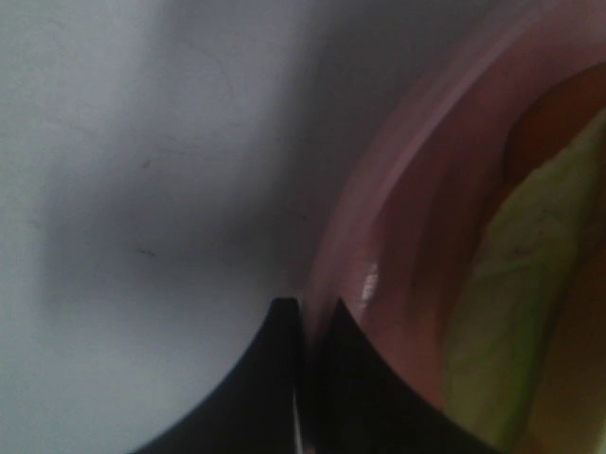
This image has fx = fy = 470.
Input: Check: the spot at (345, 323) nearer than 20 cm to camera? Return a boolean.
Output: True
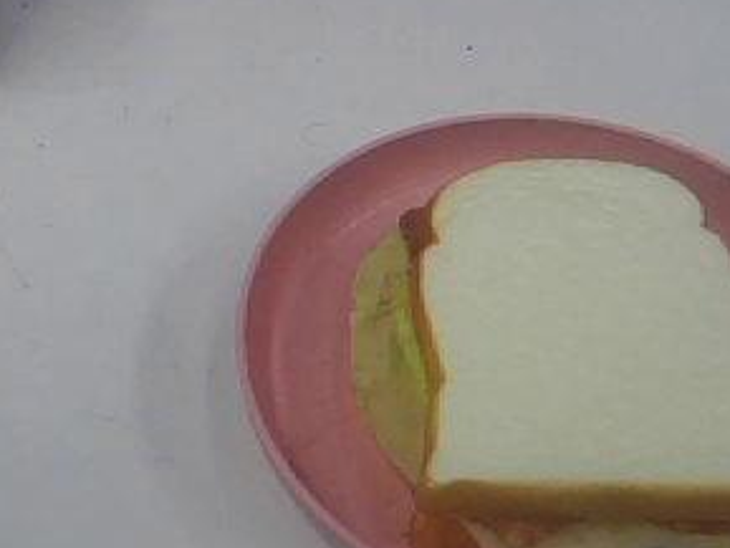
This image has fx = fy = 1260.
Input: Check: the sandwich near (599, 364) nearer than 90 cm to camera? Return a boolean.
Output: True
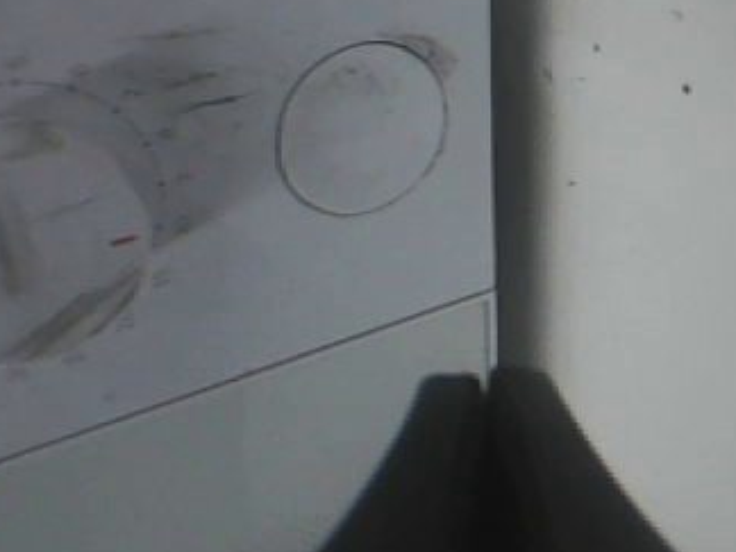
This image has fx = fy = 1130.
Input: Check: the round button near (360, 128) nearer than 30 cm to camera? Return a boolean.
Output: True
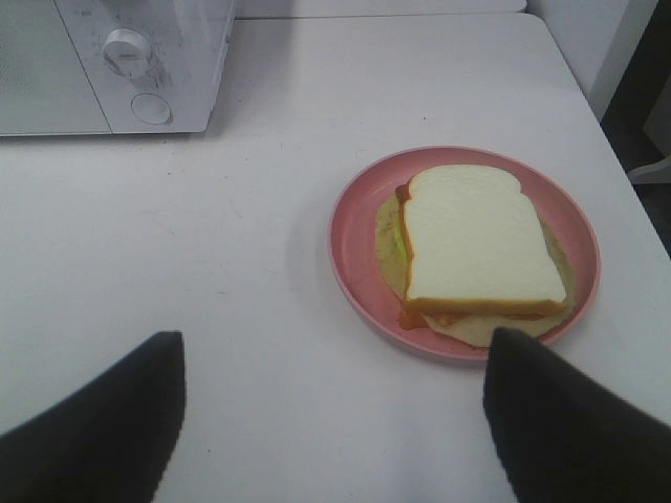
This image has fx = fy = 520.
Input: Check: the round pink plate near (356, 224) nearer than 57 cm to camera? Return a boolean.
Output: True
